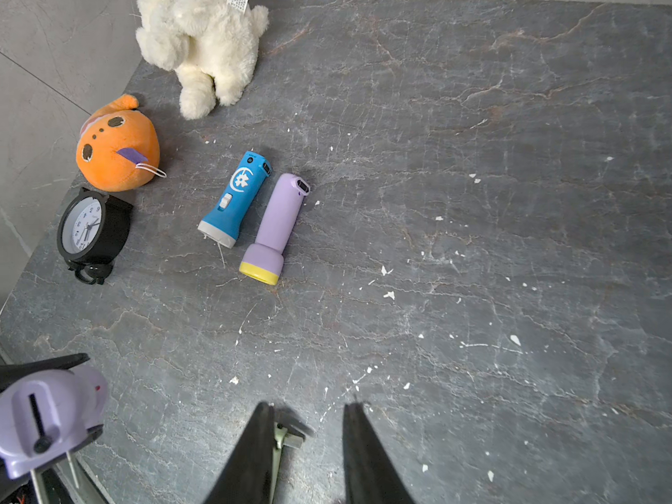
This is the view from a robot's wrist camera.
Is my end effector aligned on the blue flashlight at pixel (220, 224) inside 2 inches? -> Nope
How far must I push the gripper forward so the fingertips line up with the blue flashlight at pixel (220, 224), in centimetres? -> Approx. 26.3 centimetres
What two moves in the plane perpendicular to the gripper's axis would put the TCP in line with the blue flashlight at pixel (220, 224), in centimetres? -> 10.9 centimetres left, 5.3 centimetres down
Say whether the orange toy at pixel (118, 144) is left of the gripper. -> Yep
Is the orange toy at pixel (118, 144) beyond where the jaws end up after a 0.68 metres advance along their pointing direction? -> Nope
